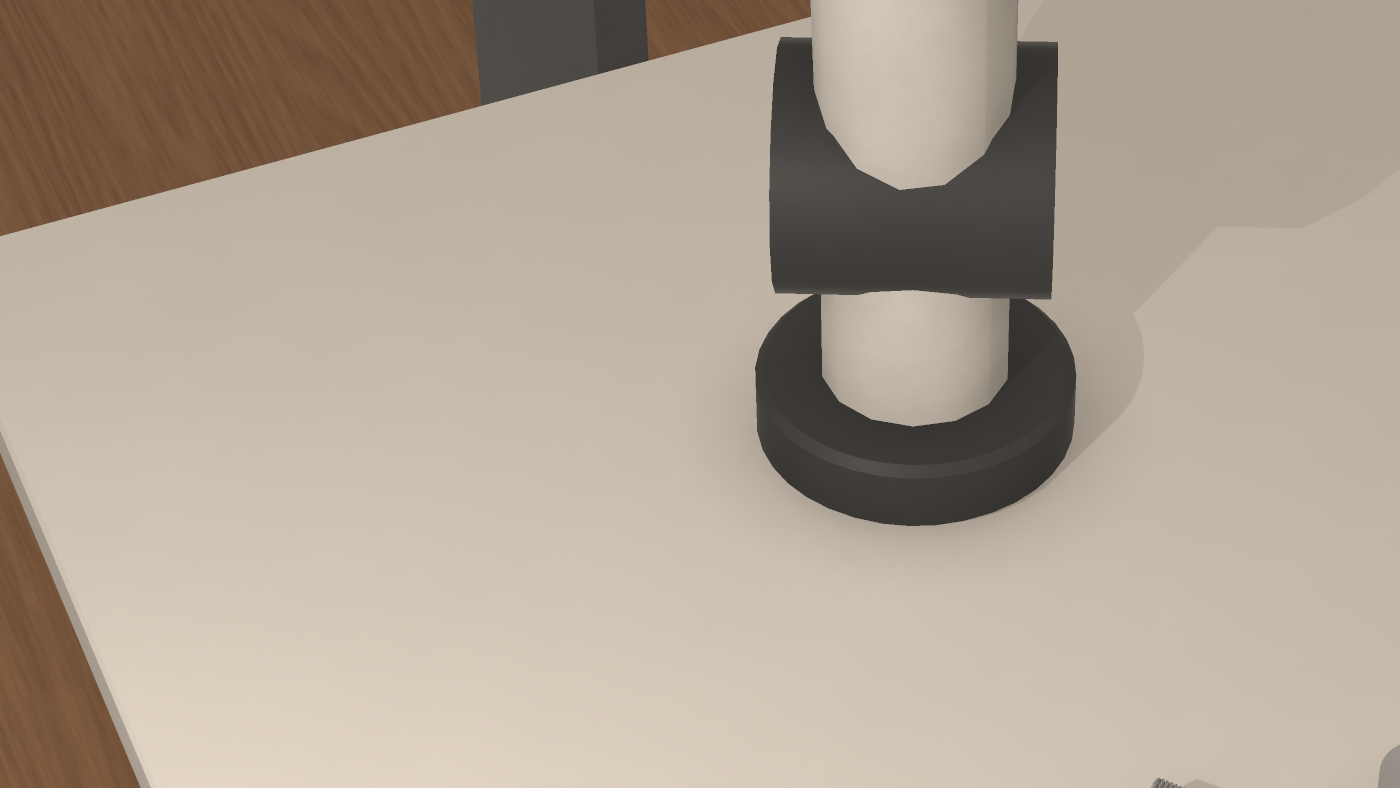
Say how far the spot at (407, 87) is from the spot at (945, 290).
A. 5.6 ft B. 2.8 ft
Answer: A.
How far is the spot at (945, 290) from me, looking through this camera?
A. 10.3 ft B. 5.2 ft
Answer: B.
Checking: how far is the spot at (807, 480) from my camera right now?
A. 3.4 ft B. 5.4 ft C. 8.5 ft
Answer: B.
